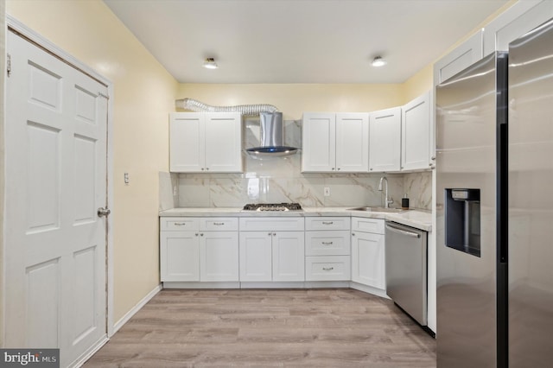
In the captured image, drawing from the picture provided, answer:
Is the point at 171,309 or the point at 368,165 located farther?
the point at 368,165

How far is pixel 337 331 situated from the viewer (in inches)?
87.0

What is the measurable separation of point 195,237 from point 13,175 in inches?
76.7

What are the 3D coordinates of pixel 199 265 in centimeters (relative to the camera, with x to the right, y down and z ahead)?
(-92, 97, 311)

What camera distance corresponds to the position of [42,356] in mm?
1469

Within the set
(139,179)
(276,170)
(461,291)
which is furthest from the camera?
(276,170)

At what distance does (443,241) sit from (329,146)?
2.16 metres

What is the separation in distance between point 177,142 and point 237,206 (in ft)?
3.87

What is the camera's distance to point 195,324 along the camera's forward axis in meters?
2.33

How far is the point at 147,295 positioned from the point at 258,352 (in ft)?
4.91

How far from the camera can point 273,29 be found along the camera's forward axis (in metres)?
2.40

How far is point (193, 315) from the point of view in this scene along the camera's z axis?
2490 mm

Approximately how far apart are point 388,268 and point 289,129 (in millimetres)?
2178

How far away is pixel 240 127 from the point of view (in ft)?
11.3

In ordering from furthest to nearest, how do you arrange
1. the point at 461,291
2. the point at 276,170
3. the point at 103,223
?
the point at 276,170 → the point at 103,223 → the point at 461,291

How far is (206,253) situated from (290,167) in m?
1.63

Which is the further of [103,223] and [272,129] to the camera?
[272,129]

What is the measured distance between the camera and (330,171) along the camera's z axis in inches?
137

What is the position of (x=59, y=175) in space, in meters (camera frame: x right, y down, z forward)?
(-1.34, -0.05, 1.62)

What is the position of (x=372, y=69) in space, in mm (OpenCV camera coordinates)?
(1198, -1423, 3254)

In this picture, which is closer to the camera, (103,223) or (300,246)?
(103,223)

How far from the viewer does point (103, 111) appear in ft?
6.67

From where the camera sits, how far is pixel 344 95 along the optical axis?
3.73 m
